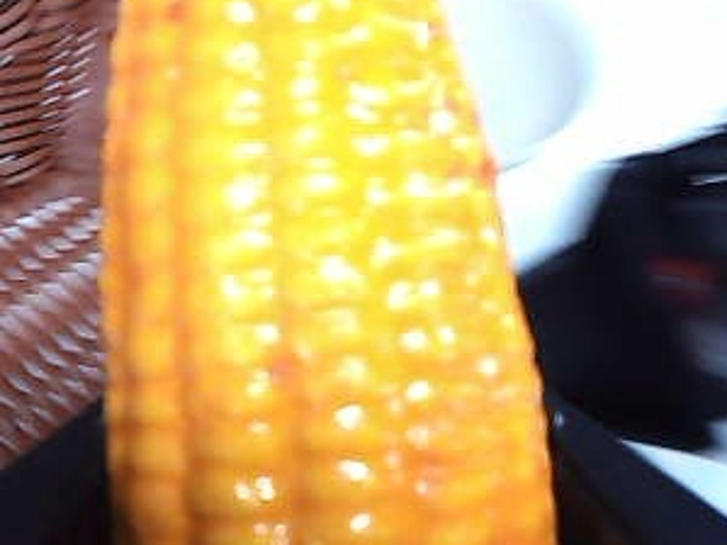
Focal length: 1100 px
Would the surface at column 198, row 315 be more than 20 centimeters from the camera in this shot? no
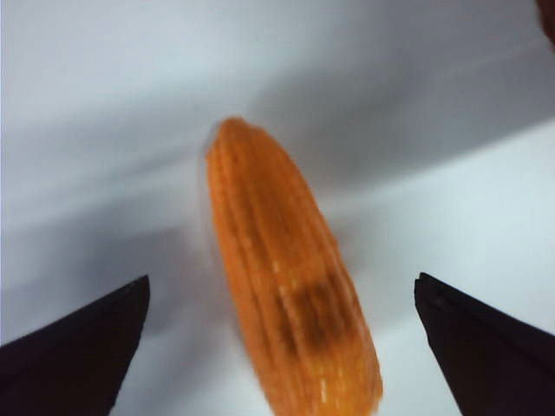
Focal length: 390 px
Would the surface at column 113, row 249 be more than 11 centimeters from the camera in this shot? yes
